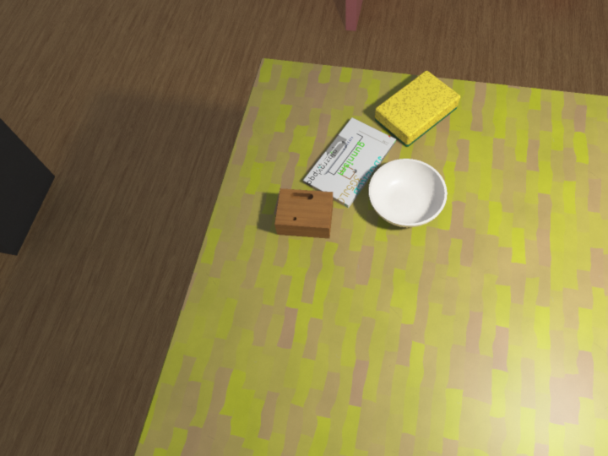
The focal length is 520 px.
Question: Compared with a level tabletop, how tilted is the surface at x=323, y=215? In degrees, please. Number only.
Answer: 0

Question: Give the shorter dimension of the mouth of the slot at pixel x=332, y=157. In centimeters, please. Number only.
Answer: 1.7

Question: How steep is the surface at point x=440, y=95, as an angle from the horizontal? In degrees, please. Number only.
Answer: 0

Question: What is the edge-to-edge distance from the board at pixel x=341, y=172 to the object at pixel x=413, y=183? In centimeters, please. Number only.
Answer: 1.9

